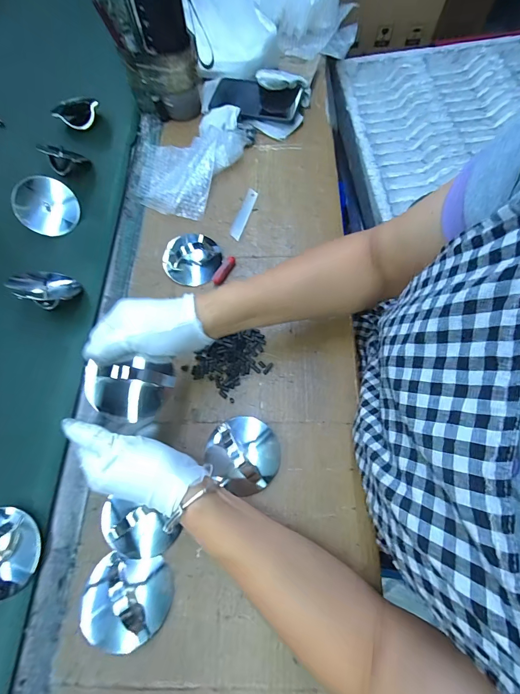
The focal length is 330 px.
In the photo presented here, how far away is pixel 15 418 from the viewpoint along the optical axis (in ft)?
1.365

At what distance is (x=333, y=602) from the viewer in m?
0.264

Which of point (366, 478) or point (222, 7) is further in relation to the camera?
point (222, 7)

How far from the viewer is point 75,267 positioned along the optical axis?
50.0 centimetres

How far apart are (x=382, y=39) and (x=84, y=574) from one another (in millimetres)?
1185

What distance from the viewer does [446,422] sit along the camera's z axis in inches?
7.58

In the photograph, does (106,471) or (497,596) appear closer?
(497,596)

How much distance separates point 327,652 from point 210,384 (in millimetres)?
273

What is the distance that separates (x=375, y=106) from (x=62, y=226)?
2.363 ft

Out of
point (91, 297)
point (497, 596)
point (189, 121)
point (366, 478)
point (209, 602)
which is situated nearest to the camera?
point (497, 596)

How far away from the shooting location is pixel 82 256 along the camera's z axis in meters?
0.507

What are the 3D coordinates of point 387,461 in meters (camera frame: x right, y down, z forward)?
(0.097, 0.087, 0.252)

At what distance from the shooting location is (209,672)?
1.007 feet

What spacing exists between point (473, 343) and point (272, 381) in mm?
257

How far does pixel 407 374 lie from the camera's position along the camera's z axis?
0.732ft

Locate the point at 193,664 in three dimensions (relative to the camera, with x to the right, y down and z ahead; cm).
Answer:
(-6.2, 29.5, 30.9)

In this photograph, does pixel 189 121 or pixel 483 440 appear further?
pixel 189 121

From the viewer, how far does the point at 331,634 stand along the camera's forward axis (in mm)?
253

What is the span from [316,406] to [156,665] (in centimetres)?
29.5

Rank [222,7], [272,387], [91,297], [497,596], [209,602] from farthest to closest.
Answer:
[222,7]
[91,297]
[272,387]
[209,602]
[497,596]

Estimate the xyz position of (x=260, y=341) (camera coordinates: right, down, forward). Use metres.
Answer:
(0.001, -0.008, 0.438)

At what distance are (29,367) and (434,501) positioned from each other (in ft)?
1.588

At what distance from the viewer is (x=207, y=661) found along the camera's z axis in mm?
310
